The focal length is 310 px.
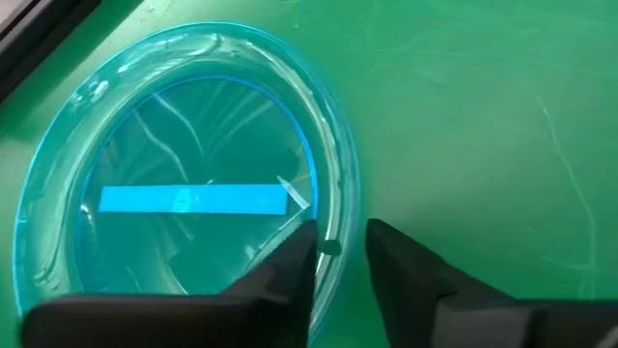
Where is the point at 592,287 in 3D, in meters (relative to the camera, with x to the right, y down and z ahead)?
(0.077, 0.030, 0.085)

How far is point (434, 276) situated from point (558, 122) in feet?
0.23

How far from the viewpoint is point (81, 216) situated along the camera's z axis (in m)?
0.14

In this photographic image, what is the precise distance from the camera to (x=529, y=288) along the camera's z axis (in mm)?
89

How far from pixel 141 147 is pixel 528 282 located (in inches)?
6.01

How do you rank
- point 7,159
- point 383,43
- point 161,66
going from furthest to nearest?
point 7,159 → point 161,66 → point 383,43

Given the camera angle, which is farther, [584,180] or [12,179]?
[12,179]

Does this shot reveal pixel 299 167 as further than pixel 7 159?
No

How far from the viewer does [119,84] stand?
5.74 inches

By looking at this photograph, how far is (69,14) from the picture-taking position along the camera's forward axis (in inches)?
6.97

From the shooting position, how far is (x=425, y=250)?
80mm

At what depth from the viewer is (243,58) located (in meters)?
0.13

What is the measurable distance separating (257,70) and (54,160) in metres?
0.11

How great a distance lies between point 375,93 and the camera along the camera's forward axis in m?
0.11

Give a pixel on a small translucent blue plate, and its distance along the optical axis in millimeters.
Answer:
[183,174], 129 millimeters

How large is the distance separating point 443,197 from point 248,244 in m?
0.07

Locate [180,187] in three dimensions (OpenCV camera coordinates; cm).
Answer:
(-5.4, 0.4, 12.7)

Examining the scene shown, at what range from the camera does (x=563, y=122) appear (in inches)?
3.70
